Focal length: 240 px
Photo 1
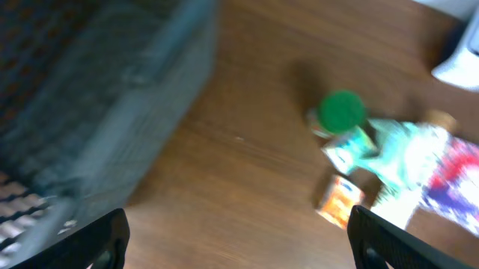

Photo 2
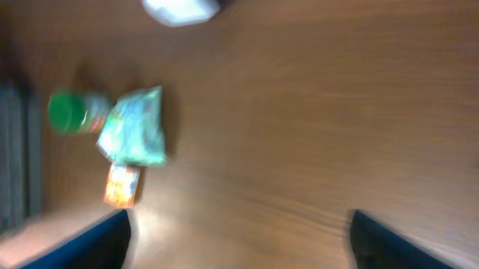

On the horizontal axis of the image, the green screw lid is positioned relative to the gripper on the left.
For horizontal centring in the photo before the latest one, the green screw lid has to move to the left.
